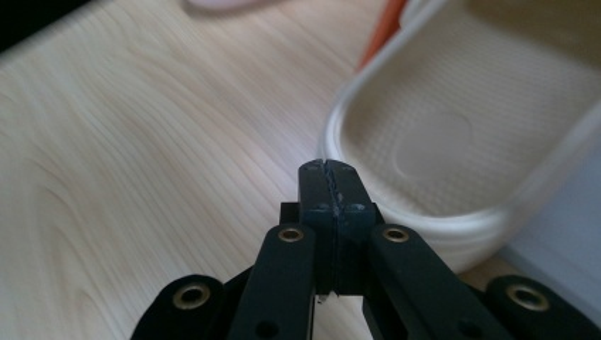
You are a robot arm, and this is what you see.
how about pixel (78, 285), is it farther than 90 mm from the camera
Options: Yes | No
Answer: Yes
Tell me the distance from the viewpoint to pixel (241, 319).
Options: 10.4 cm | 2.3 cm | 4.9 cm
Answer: 4.9 cm
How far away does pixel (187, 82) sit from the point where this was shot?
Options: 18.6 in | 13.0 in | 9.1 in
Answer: 9.1 in
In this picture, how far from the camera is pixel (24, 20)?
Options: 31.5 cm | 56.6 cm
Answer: 31.5 cm
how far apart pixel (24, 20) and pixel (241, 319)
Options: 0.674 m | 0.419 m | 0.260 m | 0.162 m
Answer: 0.419 m
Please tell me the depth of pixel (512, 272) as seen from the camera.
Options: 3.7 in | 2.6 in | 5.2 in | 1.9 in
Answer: 5.2 in
